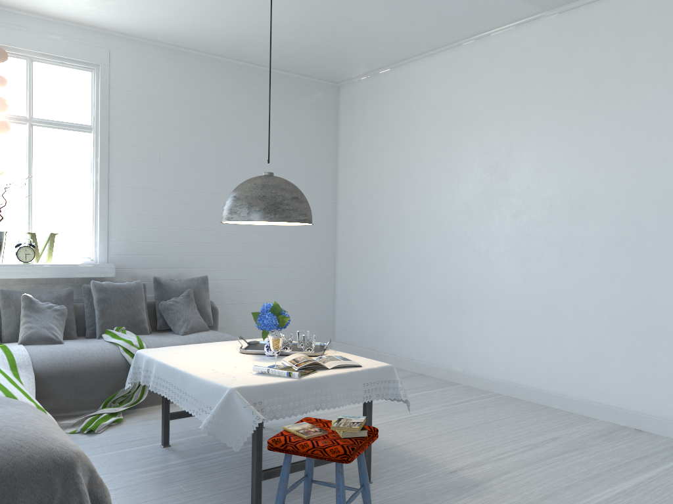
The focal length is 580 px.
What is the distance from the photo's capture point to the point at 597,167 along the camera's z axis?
506 cm

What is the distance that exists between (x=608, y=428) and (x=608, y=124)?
8.37 feet

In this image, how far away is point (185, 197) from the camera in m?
6.74

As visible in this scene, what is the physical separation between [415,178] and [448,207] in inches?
24.9

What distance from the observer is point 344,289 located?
311 inches

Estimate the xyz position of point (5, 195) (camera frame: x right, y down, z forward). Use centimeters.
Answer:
(-323, -66, 569)

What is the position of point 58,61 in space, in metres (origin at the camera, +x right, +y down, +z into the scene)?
(-2.82, -2.04, 5.90)

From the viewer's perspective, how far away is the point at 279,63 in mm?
7124

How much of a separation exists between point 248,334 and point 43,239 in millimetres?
2583

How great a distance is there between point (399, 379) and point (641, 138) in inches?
117

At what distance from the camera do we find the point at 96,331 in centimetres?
554

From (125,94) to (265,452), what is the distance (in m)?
4.24

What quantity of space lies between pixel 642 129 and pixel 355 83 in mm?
3929

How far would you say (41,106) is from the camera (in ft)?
19.2

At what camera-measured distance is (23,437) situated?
108 inches

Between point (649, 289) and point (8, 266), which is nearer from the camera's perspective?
point (649, 289)

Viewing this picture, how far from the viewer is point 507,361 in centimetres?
580

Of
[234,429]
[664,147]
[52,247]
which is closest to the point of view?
[234,429]

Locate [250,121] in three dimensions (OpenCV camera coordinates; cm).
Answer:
(-107, -175, 721)

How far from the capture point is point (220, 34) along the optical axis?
244 inches

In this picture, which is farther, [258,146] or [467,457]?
[258,146]

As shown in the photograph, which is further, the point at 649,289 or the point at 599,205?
the point at 599,205

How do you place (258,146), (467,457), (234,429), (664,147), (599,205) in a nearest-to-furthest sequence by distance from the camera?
(234,429)
(467,457)
(664,147)
(599,205)
(258,146)
